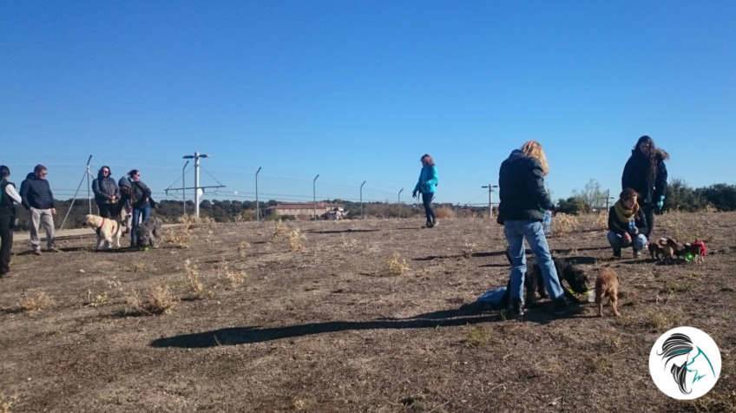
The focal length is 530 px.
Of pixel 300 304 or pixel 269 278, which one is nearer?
pixel 300 304

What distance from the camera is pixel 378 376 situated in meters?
4.27

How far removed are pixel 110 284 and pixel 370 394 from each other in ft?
19.8

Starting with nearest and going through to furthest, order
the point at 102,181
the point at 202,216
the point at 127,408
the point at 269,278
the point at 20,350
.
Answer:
1. the point at 127,408
2. the point at 20,350
3. the point at 269,278
4. the point at 102,181
5. the point at 202,216

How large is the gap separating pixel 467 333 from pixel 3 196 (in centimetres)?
876

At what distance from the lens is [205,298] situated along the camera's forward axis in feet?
23.8

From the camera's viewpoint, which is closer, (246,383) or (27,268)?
(246,383)

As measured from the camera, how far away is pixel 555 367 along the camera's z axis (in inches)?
160

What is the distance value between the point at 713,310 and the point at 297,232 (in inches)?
345

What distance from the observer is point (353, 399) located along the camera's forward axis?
3.96 metres

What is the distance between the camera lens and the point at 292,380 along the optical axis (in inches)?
173

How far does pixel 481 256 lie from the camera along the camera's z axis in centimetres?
902

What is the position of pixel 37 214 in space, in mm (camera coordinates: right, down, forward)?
(-7110, 178, 11477)

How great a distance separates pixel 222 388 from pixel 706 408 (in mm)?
3463

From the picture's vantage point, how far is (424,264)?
8.64 m

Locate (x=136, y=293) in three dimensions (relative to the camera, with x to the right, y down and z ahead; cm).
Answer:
(-326, 123, 751)

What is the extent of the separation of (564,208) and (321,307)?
60.1 ft

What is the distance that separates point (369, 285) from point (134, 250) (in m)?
7.19

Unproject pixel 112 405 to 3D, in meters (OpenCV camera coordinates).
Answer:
(-2.05, 1.60, 4.29)

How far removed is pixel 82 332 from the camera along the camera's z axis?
20.4 feet

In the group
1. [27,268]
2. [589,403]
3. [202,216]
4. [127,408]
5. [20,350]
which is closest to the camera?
[589,403]

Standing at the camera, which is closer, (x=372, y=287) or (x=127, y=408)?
(x=127, y=408)

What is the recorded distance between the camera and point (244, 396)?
4.20 meters
